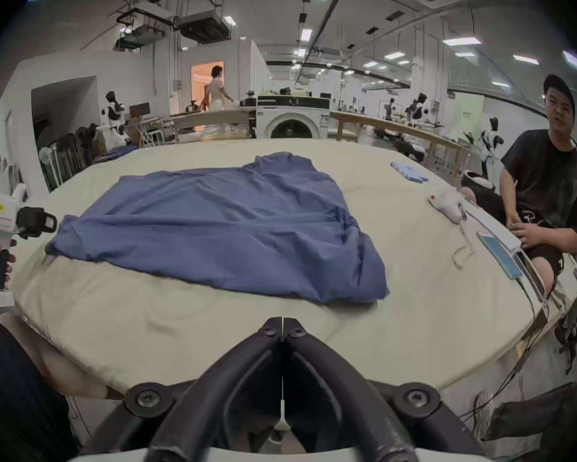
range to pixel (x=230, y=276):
211 millimeters
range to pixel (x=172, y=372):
124 millimeters
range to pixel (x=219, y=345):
155 millimeters
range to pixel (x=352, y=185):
475 millimeters
